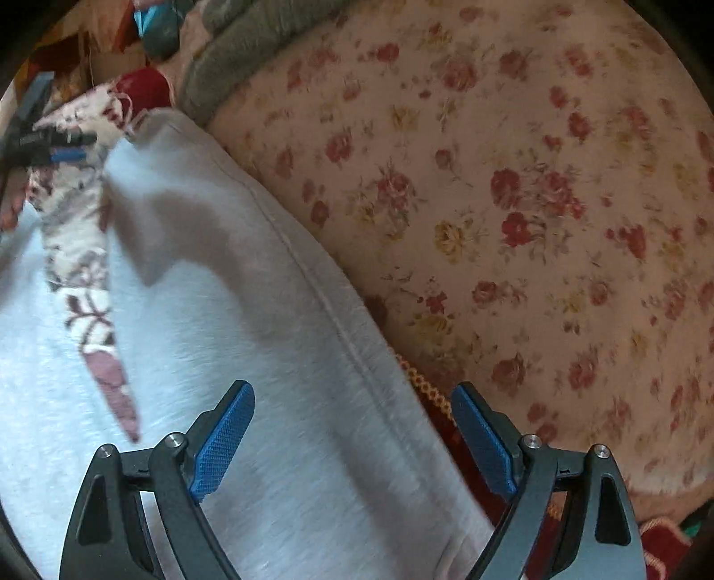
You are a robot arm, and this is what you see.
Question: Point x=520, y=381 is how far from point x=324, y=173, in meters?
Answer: 0.227 meters

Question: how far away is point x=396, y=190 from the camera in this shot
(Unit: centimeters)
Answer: 18.6 centimeters

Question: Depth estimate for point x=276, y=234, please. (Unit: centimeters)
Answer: 20.5 centimeters

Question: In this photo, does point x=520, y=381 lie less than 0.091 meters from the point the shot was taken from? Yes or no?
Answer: no

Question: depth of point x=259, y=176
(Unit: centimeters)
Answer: 24.5 centimeters

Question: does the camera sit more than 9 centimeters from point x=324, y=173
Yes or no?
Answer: yes

